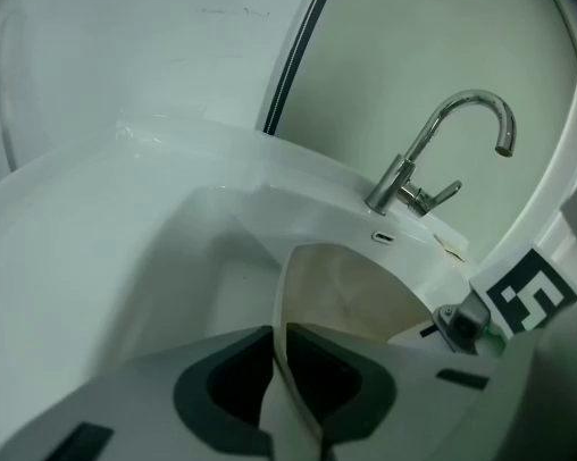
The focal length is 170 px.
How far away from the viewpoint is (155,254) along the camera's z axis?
11.9cm

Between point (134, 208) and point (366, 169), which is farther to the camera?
point (366, 169)

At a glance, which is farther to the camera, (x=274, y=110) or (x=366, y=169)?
(x=366, y=169)

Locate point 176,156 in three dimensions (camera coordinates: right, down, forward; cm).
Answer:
(-16.7, -11.5, 22.0)

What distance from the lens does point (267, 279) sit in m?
0.247

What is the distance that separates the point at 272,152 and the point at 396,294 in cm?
32.5

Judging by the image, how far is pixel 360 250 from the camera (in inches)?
11.03

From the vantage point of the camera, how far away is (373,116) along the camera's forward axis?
38.8 cm

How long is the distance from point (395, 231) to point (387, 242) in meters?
0.025

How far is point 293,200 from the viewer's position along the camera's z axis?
228 millimetres

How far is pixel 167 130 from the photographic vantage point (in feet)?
0.740

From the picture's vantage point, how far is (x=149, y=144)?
0.711 feet

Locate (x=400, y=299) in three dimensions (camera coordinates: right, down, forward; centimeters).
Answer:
(19.4, 11.6, 25.5)

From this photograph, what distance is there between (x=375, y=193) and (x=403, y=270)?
188mm

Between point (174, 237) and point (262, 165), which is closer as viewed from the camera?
point (174, 237)

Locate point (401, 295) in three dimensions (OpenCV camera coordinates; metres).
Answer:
(0.196, 0.110, 0.256)

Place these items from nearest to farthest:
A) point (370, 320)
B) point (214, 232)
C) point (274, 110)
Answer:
point (214, 232)
point (370, 320)
point (274, 110)

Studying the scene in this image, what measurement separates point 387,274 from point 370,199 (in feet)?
0.459

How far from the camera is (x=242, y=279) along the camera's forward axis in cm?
22.9

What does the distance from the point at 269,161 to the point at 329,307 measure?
25.4 centimetres

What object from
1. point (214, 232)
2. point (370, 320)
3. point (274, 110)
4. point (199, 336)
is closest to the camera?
point (199, 336)

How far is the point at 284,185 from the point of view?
0.746ft

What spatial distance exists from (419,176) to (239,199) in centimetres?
56.8
